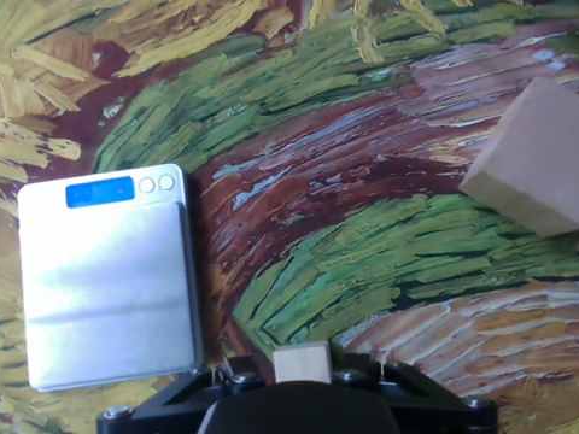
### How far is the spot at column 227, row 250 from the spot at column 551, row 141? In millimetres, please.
194 millimetres

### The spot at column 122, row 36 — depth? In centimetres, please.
36.6 centimetres

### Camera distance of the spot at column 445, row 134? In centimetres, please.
33.6 centimetres

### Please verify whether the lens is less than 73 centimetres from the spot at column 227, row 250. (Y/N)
Y

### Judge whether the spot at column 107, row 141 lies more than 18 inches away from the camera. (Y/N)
N

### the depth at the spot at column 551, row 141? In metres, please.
0.270 metres

